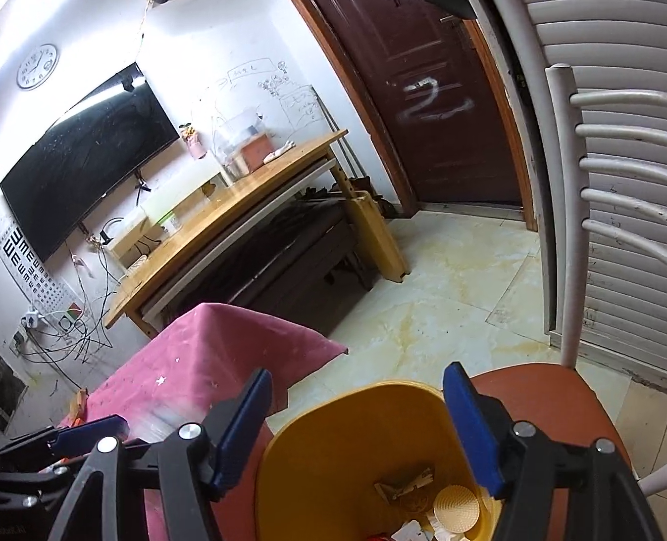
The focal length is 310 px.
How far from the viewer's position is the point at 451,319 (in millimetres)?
1104

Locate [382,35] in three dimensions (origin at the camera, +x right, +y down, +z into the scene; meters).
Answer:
(0.217, -1.213, 1.195)

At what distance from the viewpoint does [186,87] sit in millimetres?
1294

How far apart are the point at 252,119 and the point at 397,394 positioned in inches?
65.06

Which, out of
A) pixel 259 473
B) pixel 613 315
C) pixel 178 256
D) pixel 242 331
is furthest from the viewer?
pixel 178 256

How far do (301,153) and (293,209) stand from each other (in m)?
0.37

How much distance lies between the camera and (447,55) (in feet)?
3.50

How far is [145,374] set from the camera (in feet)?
0.98

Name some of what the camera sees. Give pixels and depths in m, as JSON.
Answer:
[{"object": "yellow cup", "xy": [457, 503], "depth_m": 0.282}, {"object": "wooden desk", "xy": [233, 214], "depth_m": 0.967}]

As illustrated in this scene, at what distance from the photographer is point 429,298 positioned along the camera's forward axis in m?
1.25

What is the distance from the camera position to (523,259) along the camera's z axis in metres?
1.13

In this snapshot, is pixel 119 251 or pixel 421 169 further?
pixel 421 169

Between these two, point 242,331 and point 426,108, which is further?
point 426,108

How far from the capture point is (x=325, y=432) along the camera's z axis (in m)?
0.30

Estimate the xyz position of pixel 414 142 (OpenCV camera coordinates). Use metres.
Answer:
(0.446, -0.733, 1.573)

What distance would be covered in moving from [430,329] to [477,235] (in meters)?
0.62

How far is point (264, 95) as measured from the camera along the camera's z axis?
156.5cm

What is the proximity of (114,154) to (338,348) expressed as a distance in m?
1.47
